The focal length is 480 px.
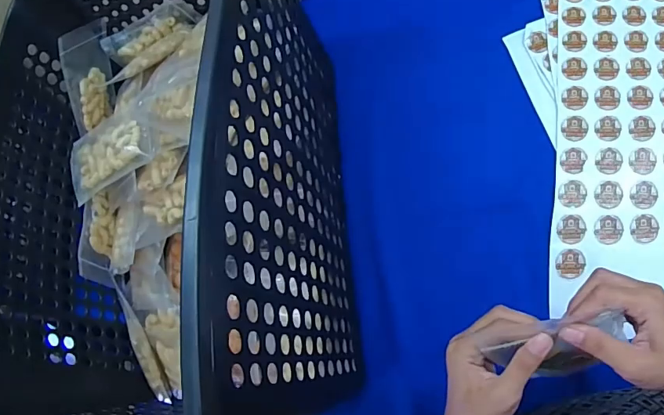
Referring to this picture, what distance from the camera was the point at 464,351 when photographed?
30.8cm

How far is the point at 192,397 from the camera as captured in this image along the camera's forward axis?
221mm

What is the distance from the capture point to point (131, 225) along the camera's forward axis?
57.7 centimetres

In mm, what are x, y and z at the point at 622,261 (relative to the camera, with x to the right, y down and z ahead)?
(284, 65, 421)

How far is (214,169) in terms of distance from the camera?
0.29 m

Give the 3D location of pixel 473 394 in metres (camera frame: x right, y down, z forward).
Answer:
(0.084, 0.129, 0.298)

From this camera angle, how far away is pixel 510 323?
0.29 meters

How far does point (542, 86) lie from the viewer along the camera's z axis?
50.0cm

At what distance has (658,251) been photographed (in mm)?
404

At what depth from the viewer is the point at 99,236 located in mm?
600

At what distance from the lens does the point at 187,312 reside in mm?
237
